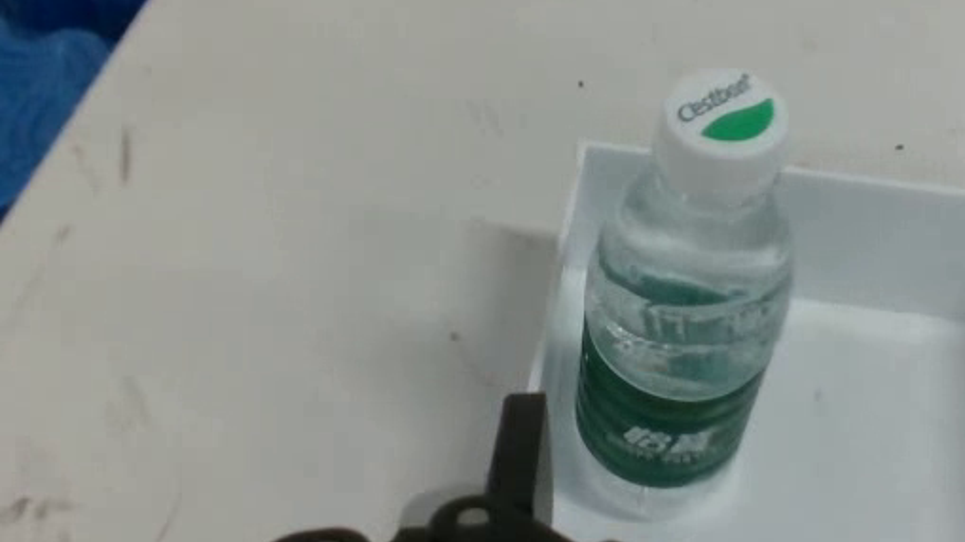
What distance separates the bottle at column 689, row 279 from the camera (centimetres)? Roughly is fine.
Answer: The z-distance from the camera to the bottle at column 689, row 279 is 29 cm.
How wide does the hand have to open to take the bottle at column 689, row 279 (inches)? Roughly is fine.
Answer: To grasp the bottle at column 689, row 279, the gripper must open about 2 in.
